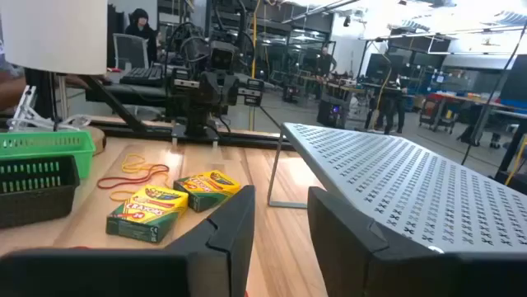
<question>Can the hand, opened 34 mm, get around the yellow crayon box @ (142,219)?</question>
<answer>no</answer>
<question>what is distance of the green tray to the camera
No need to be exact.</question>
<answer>roughly 482 mm</answer>
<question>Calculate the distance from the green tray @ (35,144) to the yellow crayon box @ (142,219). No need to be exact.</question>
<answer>roughly 310 mm</answer>
